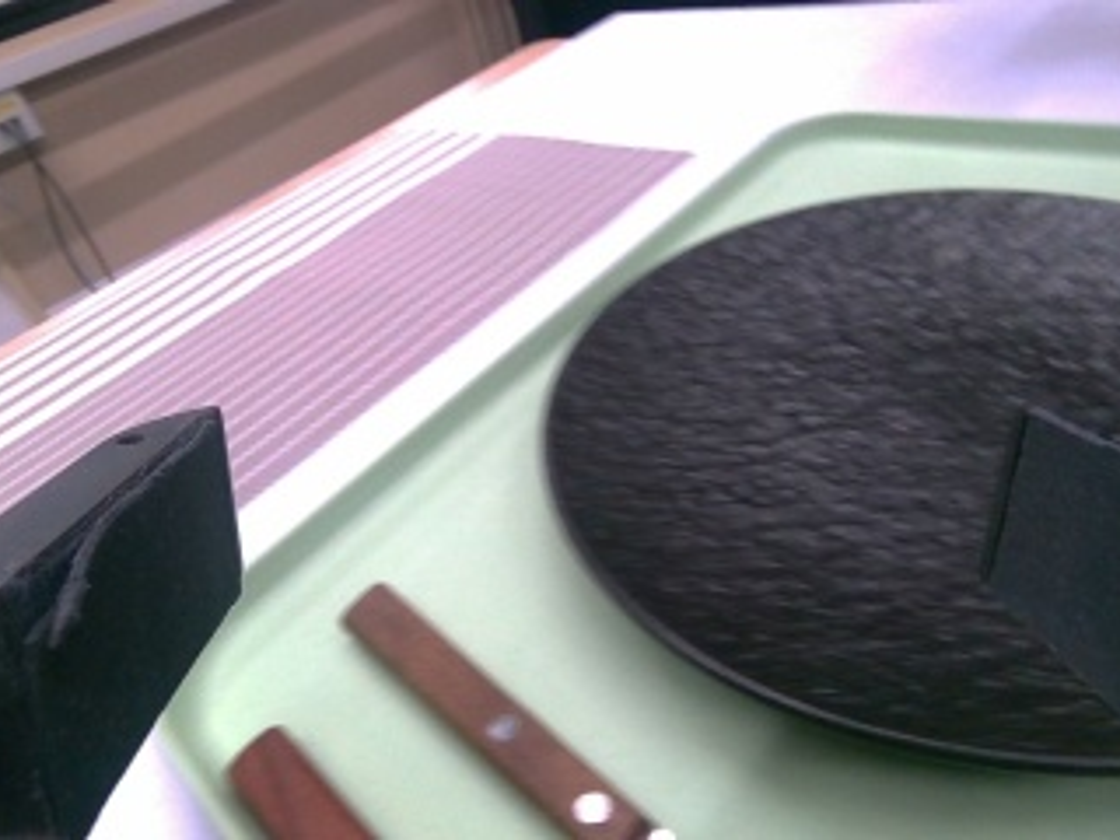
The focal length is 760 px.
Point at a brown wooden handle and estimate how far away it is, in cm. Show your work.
Position in the image: (568, 789)
Opposite edges: (476, 748), (516, 703)
Apparent size = √((516 - 476)² + (748 - 703)²) = 60 px
Actual size ≈ 1.3 cm
Depth = focal length × actual size / apparent size = 760 × 1.3 / 60 = 16.5 cm
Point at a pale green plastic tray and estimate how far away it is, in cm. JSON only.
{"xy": [442, 526], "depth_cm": 23.5}
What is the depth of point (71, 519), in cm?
6.6
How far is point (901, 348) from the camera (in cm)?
23.3
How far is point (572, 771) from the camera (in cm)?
16.3
